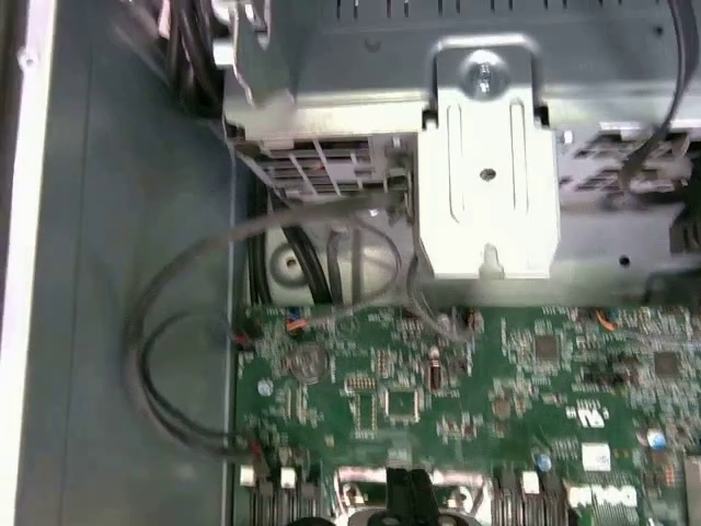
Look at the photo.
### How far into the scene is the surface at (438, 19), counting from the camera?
about 153 millimeters

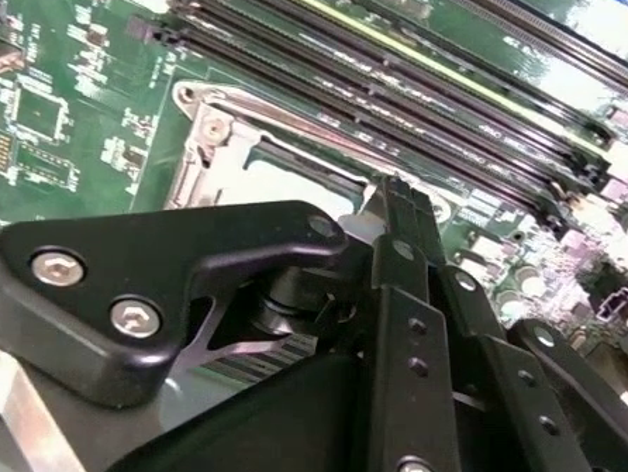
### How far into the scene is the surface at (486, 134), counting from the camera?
about 181 millimeters

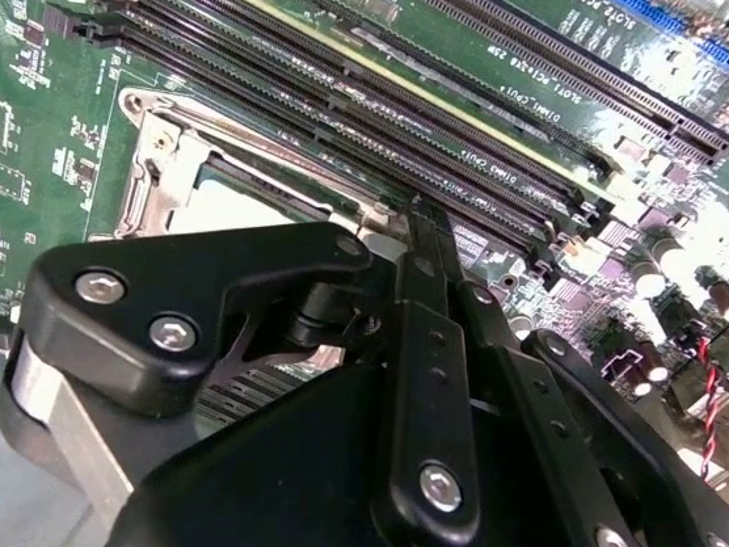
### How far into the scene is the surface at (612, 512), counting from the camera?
about 70 millimeters

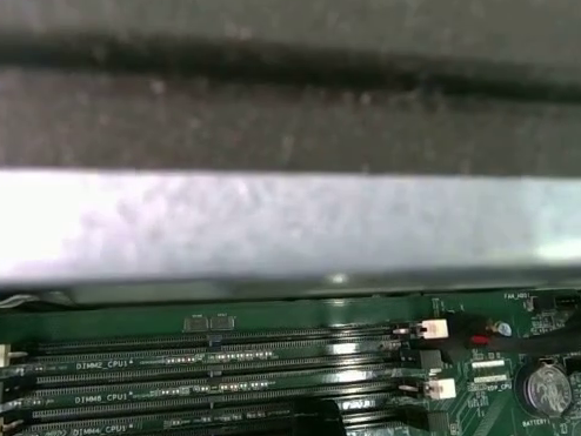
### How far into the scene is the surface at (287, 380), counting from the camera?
about 164 millimeters

